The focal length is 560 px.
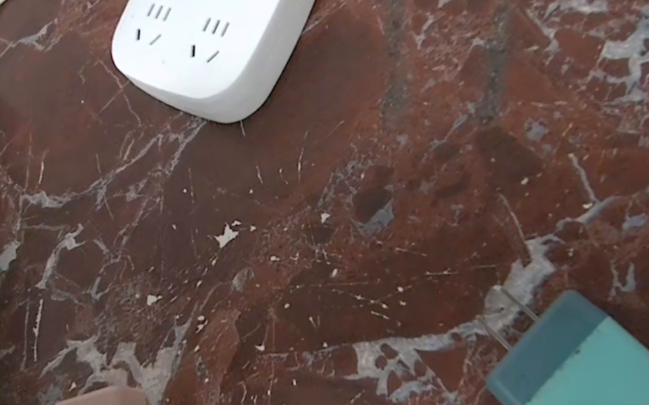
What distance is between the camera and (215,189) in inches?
11.23

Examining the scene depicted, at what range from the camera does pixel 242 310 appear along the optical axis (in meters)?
0.259

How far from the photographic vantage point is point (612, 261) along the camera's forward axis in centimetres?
21.0

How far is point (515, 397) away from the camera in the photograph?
0.183 metres

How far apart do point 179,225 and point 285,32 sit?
0.347 ft

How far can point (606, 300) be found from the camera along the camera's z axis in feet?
0.678

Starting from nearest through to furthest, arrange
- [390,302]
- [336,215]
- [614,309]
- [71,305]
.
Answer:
[614,309] < [390,302] < [336,215] < [71,305]

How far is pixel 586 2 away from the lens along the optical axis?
0.242 m

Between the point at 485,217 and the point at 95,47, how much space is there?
26.6cm

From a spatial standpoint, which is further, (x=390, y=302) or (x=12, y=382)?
(x=12, y=382)

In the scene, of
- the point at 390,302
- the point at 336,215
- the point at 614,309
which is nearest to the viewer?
the point at 614,309

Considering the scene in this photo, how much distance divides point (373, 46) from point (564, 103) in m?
0.090

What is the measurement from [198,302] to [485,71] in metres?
0.164

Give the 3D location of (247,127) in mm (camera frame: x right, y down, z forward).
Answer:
(-41, -36, 289)

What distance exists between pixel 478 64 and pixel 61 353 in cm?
24.9

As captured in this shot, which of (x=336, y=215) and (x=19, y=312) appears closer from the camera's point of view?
(x=336, y=215)

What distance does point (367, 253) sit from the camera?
245mm

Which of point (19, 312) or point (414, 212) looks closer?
point (414, 212)

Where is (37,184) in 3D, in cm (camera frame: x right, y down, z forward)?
(-18.0, -1.0, 33.9)

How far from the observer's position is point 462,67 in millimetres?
253

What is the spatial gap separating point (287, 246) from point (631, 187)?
0.138 m

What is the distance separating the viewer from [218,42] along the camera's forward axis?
0.273 meters

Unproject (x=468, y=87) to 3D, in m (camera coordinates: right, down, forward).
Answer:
(0.060, -0.046, 0.250)
